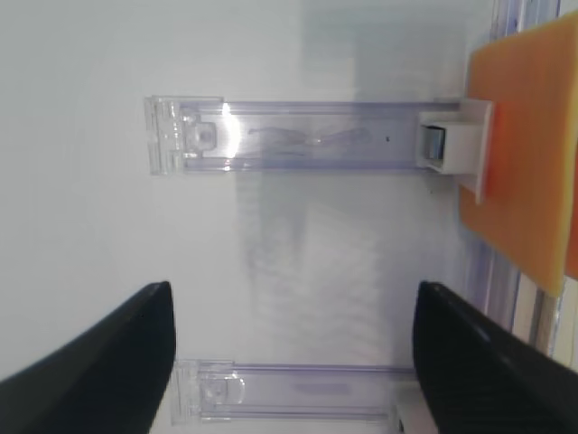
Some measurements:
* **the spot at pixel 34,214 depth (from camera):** 24.2 cm
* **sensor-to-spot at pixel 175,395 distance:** 26.7 cm
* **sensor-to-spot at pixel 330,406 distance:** 26.7 cm
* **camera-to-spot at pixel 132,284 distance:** 25.2 cm
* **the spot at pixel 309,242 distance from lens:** 24.3 cm
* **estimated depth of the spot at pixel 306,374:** 26.2 cm
